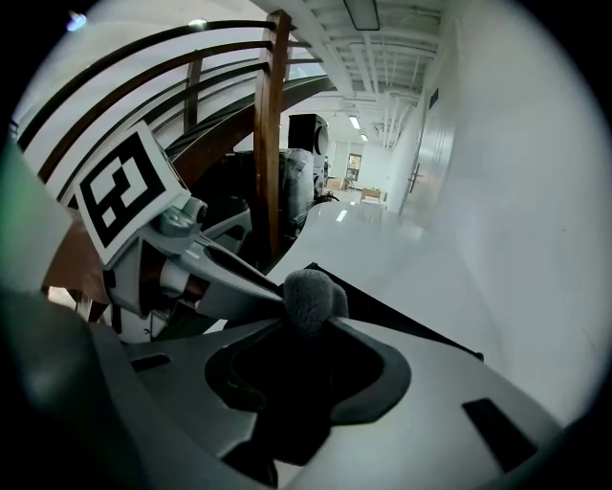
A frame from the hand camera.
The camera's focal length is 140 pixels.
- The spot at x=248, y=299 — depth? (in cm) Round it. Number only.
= 11
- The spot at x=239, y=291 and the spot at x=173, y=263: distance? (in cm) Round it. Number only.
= 5
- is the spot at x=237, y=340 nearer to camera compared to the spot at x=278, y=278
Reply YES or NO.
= YES
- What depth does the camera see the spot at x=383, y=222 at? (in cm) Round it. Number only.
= 60
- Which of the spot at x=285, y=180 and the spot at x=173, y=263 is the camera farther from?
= spot at x=285, y=180
